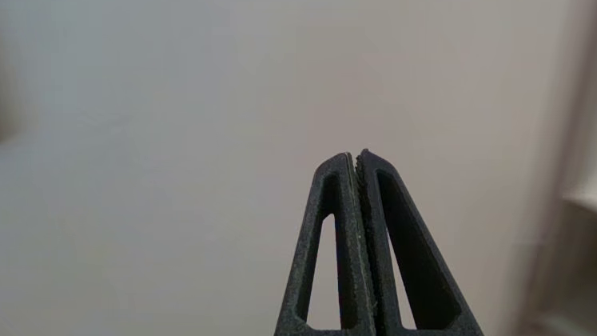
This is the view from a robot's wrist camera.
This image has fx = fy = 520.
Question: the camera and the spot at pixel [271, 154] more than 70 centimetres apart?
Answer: no

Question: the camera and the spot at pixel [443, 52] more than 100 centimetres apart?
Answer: no

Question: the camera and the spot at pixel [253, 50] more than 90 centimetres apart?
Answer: no

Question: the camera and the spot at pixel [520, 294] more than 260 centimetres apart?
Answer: no

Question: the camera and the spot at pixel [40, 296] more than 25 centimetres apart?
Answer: yes

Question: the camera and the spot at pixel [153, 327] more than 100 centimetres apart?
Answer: no

